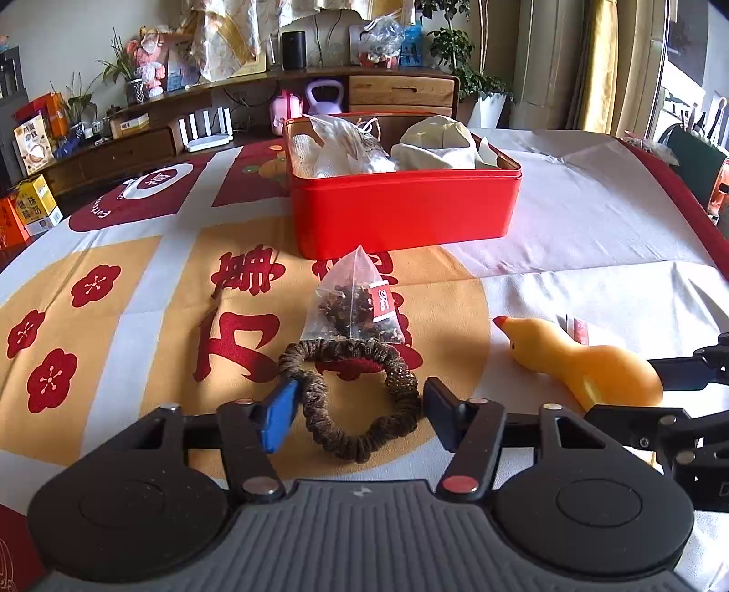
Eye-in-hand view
From this vantage point, how far off is the red tin near (406, 210) in inches? Just the number.
8.9
The red tin near (406, 210) from the bench near (570, 219), distance in inches? Just the number.
7.9
Which is the closer of the two, the brown hair scrunchie near (360, 437) or the bench near (570, 219)?
brown hair scrunchie
I want to know how far the pyramid tea bag near (353, 305) is from the camera. Answer in inches. Just the number.
6.7
Is the yellow rubber duck near (592, 364) more in the foreground than point (419, 283)? Return a boolean.
true
From where the camera sits, does point (316, 355) lie nearer than point (361, 85)? Return a boolean.
true
What's the camera depth reading for point (289, 222) in inches? Just the number.
10.9
Give me the range from the camera to point (217, 135). Answer in inches. Just the number.
56.9
